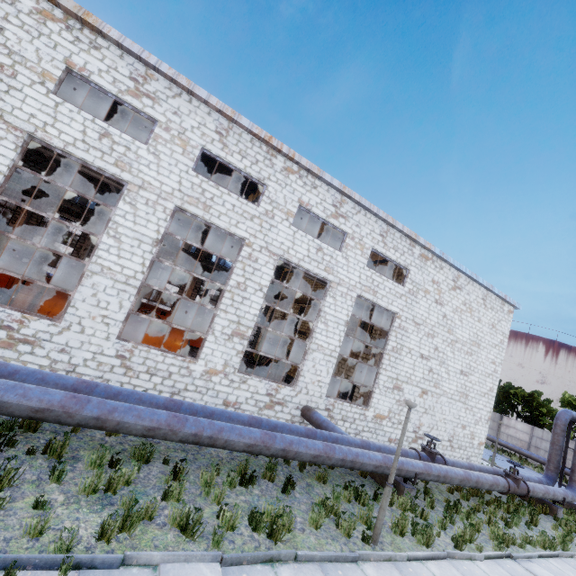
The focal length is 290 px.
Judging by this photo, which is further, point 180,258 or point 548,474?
point 180,258

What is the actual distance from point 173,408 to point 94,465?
1.89 meters

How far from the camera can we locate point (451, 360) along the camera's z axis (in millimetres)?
17250

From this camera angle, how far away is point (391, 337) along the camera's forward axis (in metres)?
15.2

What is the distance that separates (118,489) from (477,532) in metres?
10.8

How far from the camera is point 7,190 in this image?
21.7 m

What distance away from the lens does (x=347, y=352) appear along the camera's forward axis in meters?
18.8

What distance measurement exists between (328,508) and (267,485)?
5.42 feet

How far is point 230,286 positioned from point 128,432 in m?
6.32

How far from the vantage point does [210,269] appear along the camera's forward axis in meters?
28.1

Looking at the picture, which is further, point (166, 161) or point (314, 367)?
point (314, 367)

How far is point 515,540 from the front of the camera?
9.26 meters

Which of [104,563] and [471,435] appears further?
[471,435]

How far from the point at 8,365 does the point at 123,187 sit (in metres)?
6.42

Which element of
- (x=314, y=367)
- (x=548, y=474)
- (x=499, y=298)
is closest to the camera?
(x=314, y=367)

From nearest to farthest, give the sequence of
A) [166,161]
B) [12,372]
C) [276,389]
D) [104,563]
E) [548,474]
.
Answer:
1. [104,563]
2. [12,372]
3. [166,161]
4. [276,389]
5. [548,474]

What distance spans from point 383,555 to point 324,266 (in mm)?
9837

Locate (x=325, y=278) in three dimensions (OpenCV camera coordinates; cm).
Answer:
(174, -44, 1338)

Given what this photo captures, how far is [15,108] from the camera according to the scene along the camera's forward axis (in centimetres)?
861

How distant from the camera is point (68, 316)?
9.16 metres

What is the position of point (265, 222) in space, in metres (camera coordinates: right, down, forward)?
(-0.93, -2.74, 12.09)

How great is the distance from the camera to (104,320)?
9586 mm

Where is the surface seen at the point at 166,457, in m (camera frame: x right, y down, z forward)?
(-3.02, 4.24, 7.20)
